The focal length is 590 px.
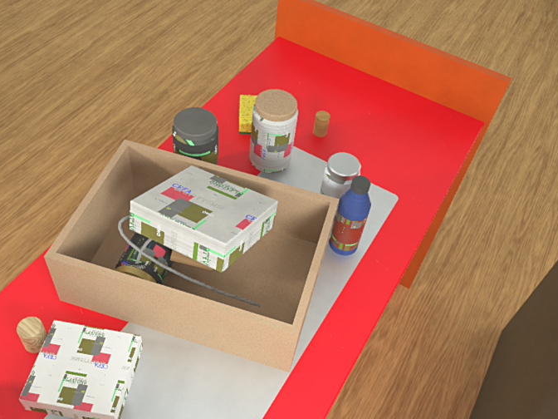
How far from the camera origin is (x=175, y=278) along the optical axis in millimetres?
979

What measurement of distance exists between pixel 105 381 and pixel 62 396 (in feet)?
0.19

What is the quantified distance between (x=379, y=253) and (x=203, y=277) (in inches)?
12.38

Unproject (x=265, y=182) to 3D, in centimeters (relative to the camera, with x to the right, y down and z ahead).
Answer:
(-2.3, -4.5, 97.6)

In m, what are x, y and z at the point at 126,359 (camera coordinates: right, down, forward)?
(-0.218, 0.214, 0.842)

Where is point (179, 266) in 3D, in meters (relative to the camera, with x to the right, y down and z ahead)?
(-0.167, 0.096, 0.994)

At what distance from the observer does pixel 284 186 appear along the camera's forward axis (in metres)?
0.97

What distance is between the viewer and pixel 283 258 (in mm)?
1025

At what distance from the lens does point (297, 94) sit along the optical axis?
131.9 cm

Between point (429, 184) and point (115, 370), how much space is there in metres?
0.69

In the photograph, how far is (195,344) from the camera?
0.91 meters

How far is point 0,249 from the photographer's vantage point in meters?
1.79

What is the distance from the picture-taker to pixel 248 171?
1.15 m

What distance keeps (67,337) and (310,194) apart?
0.43m

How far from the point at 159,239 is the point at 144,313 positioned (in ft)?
0.39

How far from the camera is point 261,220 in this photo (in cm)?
89.4

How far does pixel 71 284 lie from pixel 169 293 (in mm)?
169

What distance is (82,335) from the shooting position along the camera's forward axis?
0.86 meters
